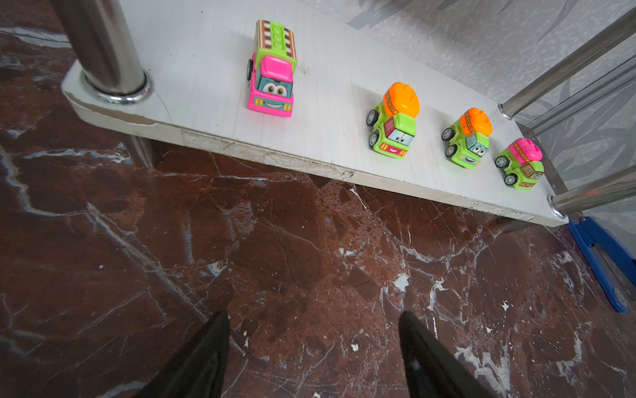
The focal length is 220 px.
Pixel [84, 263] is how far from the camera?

5.4 inches

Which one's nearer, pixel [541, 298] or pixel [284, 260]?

pixel [284, 260]

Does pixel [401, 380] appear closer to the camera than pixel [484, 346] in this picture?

yes

